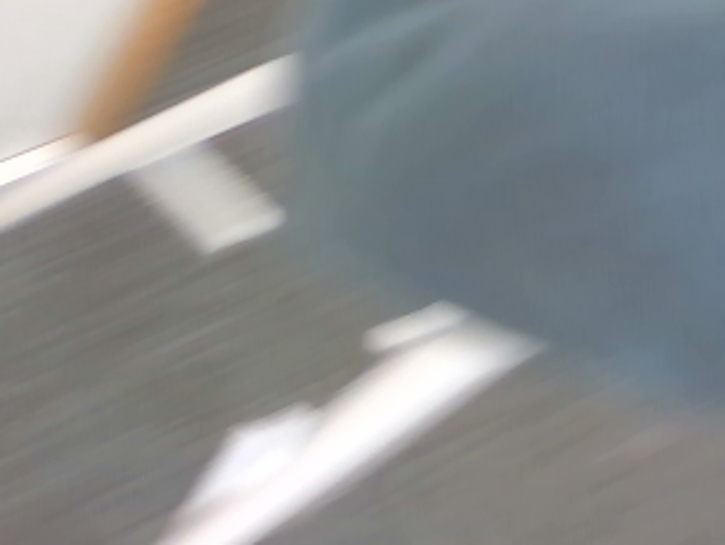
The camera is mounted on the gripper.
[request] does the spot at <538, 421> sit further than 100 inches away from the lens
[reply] No.
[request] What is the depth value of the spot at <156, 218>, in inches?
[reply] 63.2 inches.
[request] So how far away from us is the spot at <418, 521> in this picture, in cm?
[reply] 166.1 centimeters.
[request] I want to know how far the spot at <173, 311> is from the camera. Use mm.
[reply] 1594 millimeters.
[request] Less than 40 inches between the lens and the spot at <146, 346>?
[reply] No.
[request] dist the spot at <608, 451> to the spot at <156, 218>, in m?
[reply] 0.591 meters.
